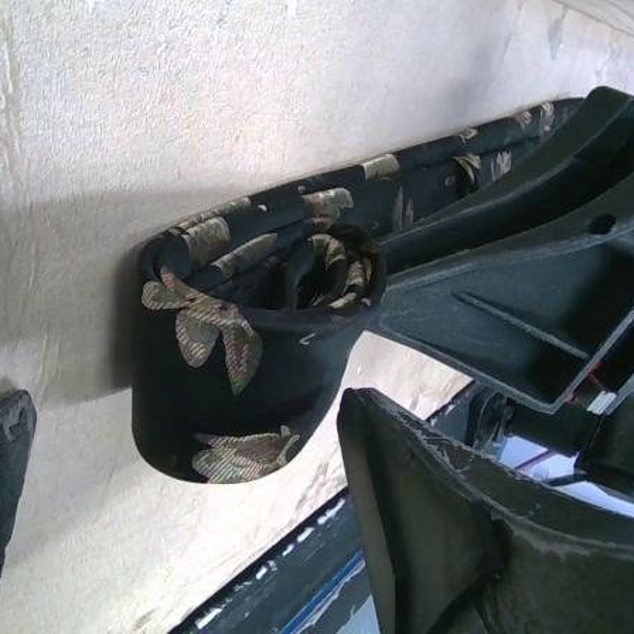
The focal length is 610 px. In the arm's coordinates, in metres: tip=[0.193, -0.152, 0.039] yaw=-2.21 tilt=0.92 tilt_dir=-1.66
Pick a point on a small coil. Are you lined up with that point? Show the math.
Small coil: pixel (237, 351)
Going straight down, the gripper lands at: (194, 401)
Error right in the picture ≈ 0.006 m
Error up in the picture ≈ 0.014 m
Picture right, in the arm's axes = (cos(yaw), sin(yaw)) = (cos(-2.21), sin(-2.21)) = (-0.597, -0.803)
Picture up, in the arm's axes = (-sin(yaw), cos(yaw)) = (0.803, -0.597)
Move = error right × picture right + error up × picture up = 0.006 × (-0.597, -0.803) + 0.014 × (0.803, -0.597) = (0.008, -0.013) m
Goal = tip + move = (0.193, -0.152) + (0.008, -0.013) = (0.201, -0.165) m
Distance to move = √(0.008² + (-0.013)²) = 0.015 m
Lined up (within 0.02 m)? 0.015 < 0.02, so yes
